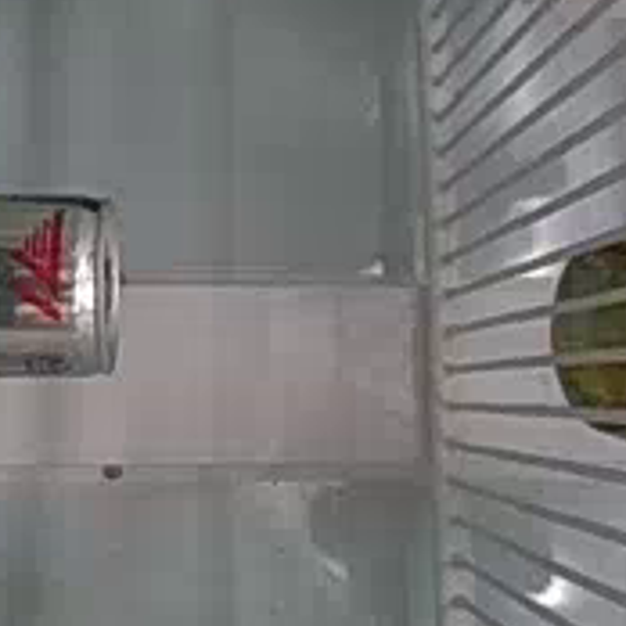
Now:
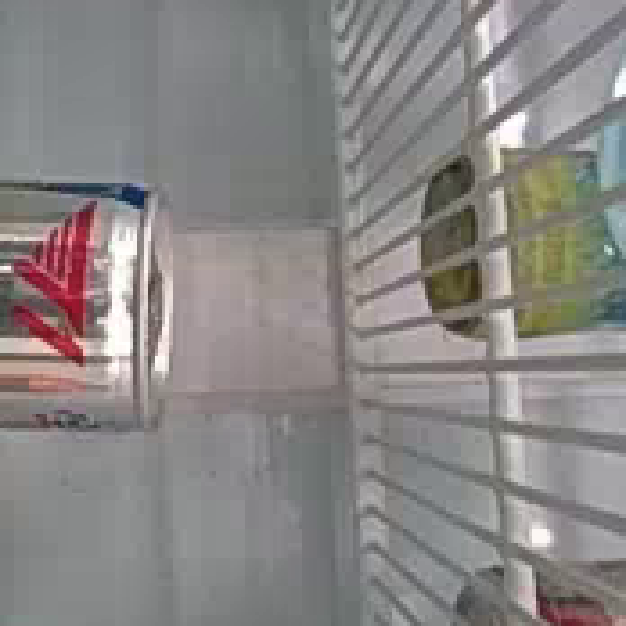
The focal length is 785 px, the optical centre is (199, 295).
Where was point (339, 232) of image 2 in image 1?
[430, 293]
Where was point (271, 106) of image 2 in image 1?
[354, 152]
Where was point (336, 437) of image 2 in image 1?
[418, 517]
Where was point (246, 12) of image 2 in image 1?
[330, 50]
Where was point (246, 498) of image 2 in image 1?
[314, 578]
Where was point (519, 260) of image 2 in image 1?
out of view
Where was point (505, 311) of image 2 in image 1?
out of view
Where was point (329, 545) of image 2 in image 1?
out of view
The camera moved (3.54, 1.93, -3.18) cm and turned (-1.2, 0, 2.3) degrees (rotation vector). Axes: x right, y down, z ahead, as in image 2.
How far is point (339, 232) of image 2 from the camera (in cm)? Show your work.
In image 1: (430, 293)
Lens distortion: small
Corrected for the turn = (430, 293) rotated by (1.2, 0, -2.3) degrees = (429, 267)
Shift in x = 429 - 339 = 90 px
Pixels from centre = 429 - 199 = 230 px
Depth = (focal length × move right - pixels from centre × move ahead) / shift = (785 × 3.54 - 230 × (-3.18)) / 90 = (2778.9 - (-731.4)) / 90 = 3510.3 / 90 = 39.0 cm
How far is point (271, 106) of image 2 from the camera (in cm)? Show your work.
In image 1: (354, 152)
Lens distortion: small
Corrected for the turn = (354, 152) rotated by (1.2, 0, -2.3) degrees = (348, 129)
Shift in x = 348 - 271 = 77 px
Pixels from centre = 348 - 199 = 149 px
Depth = (focal length × move right - pixels from centre × move ahead) / shift = (785 × 3.54 - 149 × (-3.18)) / 77 = (2778.9 - (-473.82)) / 77 = 3252.72 / 77 = 42.2 cm
